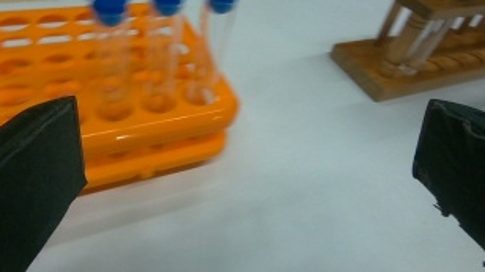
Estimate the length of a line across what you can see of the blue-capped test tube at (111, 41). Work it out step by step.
Actual size: about 1.3 cm
Edge pixels: (97, 41), (129, 41)
Size in pixels = 129 - 97 = 32 px
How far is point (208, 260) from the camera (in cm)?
17.0
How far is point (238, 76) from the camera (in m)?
0.285
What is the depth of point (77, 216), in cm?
17.7
